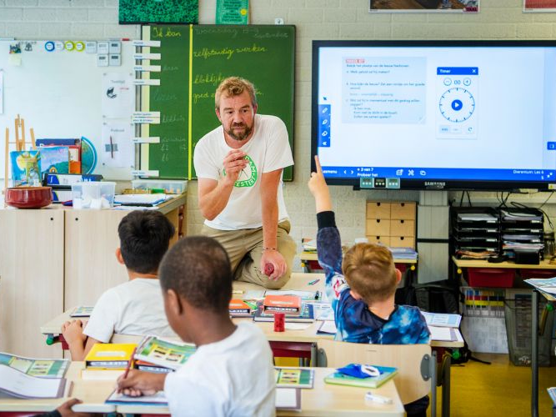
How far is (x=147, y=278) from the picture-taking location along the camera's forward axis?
2639 millimetres

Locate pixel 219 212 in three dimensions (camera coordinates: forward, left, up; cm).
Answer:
(396, 29, -2)

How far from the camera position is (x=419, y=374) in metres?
2.42

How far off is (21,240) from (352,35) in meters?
2.64

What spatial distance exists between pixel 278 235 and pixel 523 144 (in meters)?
1.94

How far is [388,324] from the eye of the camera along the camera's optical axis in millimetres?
2603

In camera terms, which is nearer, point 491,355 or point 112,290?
point 112,290

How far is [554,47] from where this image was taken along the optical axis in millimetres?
5074

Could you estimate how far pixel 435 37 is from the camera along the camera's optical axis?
17.8ft

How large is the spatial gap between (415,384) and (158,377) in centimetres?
86

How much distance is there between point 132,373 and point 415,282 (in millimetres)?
3533

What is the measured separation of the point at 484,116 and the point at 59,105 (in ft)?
9.78

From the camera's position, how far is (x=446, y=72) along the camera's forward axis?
5150 millimetres

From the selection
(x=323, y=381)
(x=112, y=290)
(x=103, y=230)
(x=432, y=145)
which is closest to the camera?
(x=323, y=381)

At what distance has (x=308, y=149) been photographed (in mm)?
5552

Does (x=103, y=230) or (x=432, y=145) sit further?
(x=432, y=145)

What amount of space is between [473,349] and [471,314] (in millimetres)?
226

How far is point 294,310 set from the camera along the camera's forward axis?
3.09 m

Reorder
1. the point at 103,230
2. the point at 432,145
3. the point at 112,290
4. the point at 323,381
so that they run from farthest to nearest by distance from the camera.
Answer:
1. the point at 432,145
2. the point at 103,230
3. the point at 112,290
4. the point at 323,381

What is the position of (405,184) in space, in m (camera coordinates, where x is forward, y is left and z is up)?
(5.18, -0.84, 0.16)

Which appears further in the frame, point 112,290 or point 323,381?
point 112,290

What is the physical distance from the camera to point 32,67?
18.6 feet

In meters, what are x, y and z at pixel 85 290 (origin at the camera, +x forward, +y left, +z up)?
(4.39, 1.07, -0.46)
